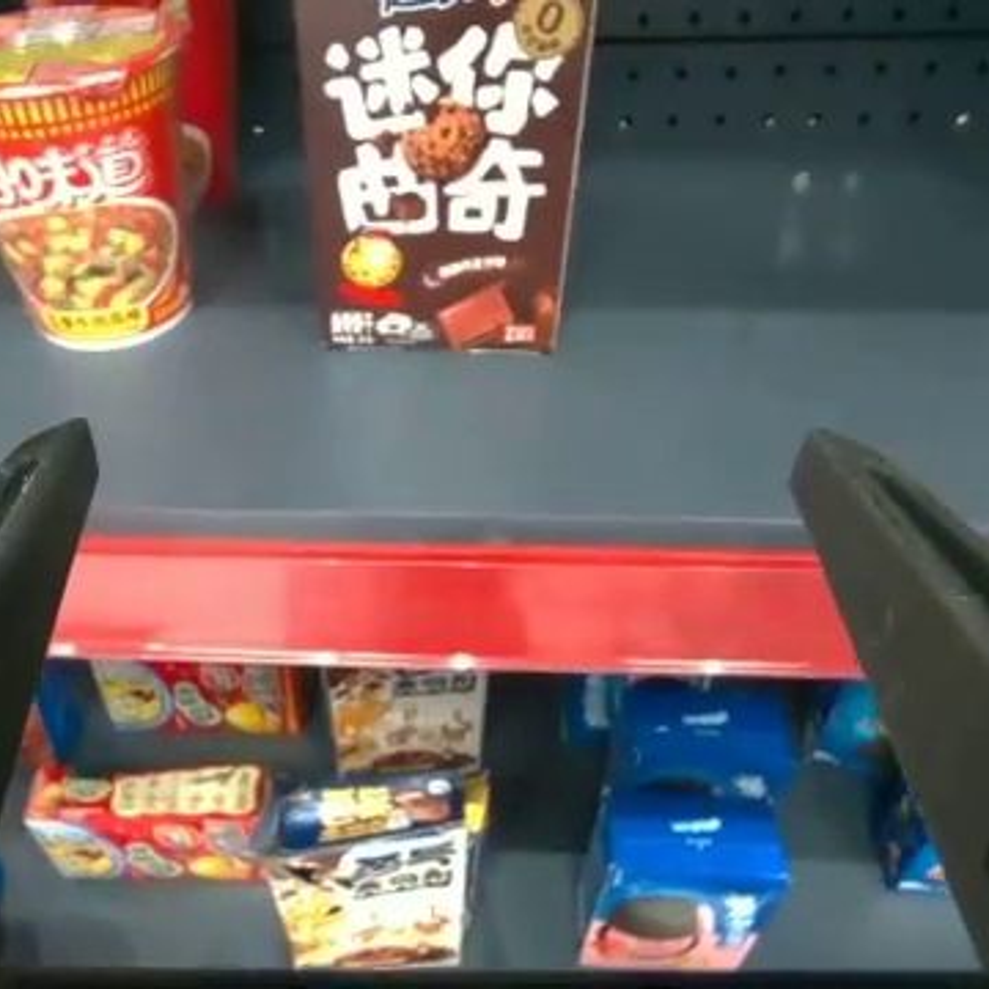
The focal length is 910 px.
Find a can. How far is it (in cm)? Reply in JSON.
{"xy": [48, 83], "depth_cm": 28.6}
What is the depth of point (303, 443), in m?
0.312
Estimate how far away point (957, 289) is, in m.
0.372
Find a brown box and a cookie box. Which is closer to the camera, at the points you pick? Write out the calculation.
Brown box: pixel (443, 81), depth ~ 27.9 cm
Cookie box: pixel (133, 825), depth ~ 56.5 cm
Compare the depths: 27.9 < 56.5
Answer: brown box
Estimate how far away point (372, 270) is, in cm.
32.8
